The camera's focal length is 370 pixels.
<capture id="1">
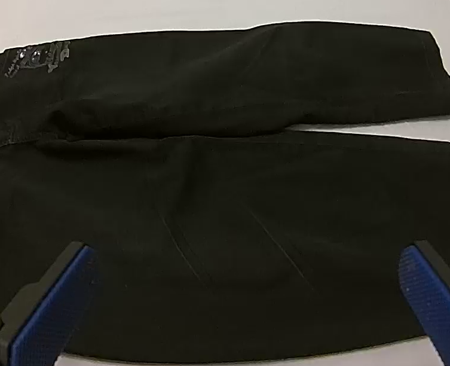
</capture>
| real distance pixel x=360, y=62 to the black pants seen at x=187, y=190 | 29.8 centimeters |
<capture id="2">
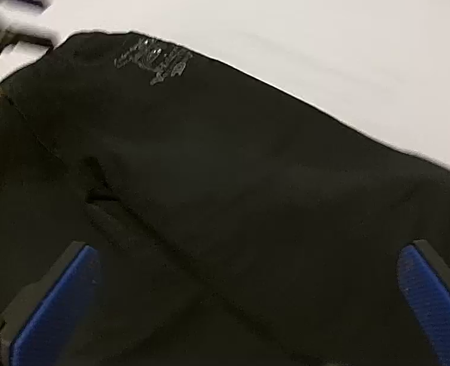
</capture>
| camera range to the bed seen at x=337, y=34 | 49.3 centimeters |
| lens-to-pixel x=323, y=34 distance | 49.8 centimeters |
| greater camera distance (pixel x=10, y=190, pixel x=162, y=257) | Pixel x=10, y=190 |
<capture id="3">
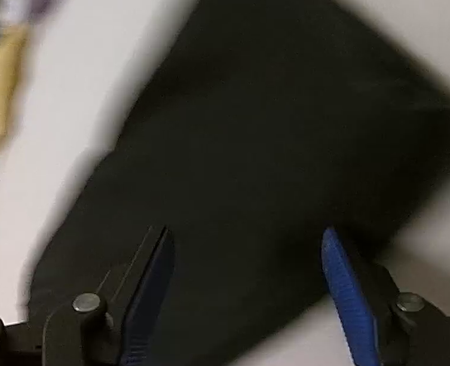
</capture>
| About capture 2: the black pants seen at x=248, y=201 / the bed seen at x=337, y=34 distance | 34.5 centimeters |
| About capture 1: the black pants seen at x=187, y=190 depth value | 35.9 centimeters |
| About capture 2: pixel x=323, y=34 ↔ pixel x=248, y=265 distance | 39.1 centimeters |
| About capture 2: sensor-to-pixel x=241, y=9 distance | 57.0 centimeters |
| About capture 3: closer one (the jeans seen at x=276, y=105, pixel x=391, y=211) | Pixel x=391, y=211 |
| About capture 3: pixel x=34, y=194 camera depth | 57.8 centimeters |
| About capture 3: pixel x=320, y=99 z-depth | 15.6 centimeters |
